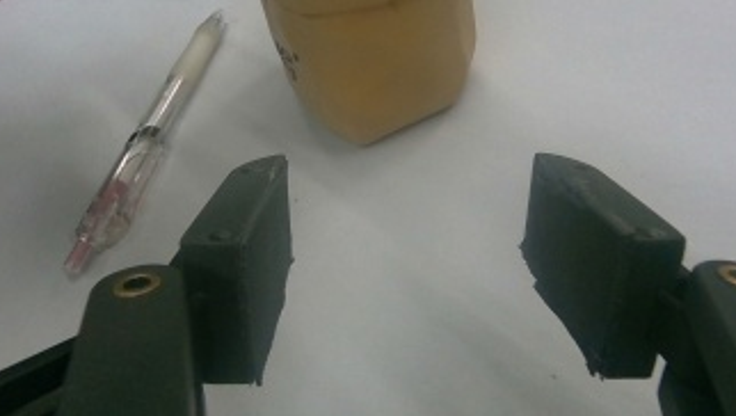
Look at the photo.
Input: What's the depth of the cup located at x=371, y=26 in this frame?
A) 42 millimeters
B) 64 millimeters
C) 145 millimeters
D) 96 millimeters
Output: C
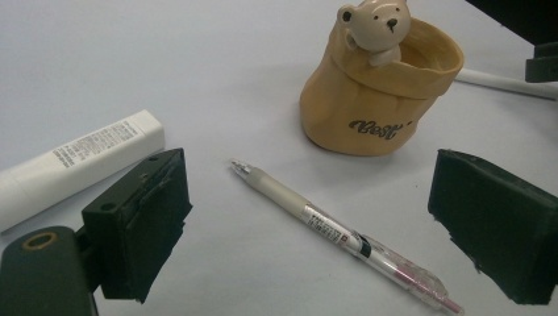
Input: What's the depth of the spot at pixel x=88, y=191 in this frame?
A) 152 millimeters
B) 248 millimeters
Output: A
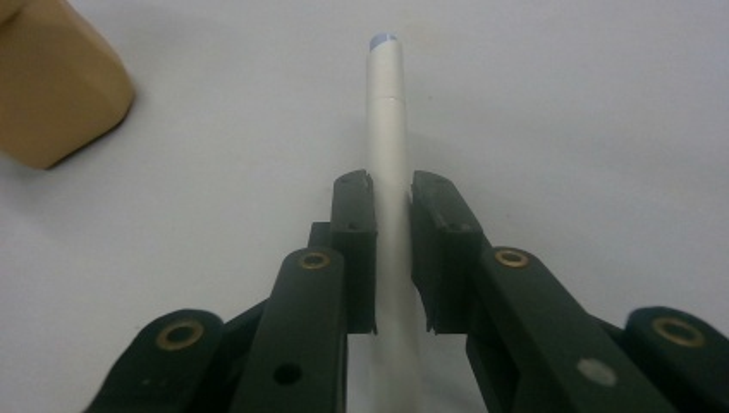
Input: What's the depth of the white pen located at x=387, y=129 in this frame?
A) 186 millimeters
B) 337 millimeters
C) 103 millimeters
Output: C
